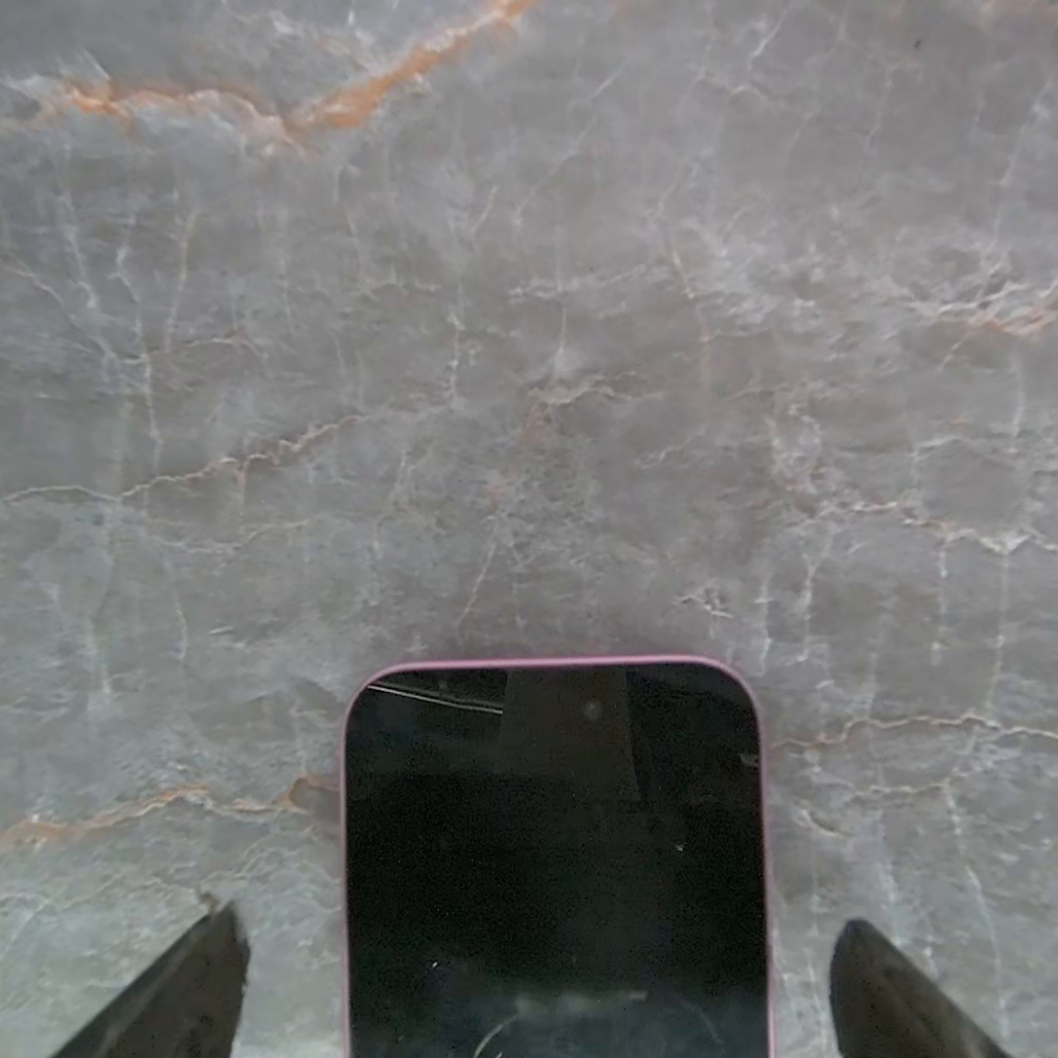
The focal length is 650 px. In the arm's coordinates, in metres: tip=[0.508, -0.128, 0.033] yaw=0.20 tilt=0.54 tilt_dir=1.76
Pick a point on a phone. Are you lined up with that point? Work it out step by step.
Phone: pixel (552, 792)
Where the gripper would land: (532, 907)
Gap right in the picture ≈ 0.004 m
Gap up in the picture ≈ 0.018 m
Picture right, in the arm's axes = (cos(yaw), sin(yaw)) = (cos(0.20), sin(0.20)) = (0.980, 0.199)
Picture up, in the arm's axes = (-sin(yaw), cos(yaw)) = (-0.199, 0.980)
Move = gap right × picture right + gap up × picture up = 0.004 × (0.980, 0.199) + 0.018 × (-0.199, 0.980) = (0.000, 0.018) m
Goal = tip + move = (0.508, -0.128) + (0.000, 0.018) = (0.508, -0.110) m
Distance to move = √(0.000² + 0.018²) = 0.018 m
Lined up (within 0.02 m)? 0.018 < 0.02, so yes
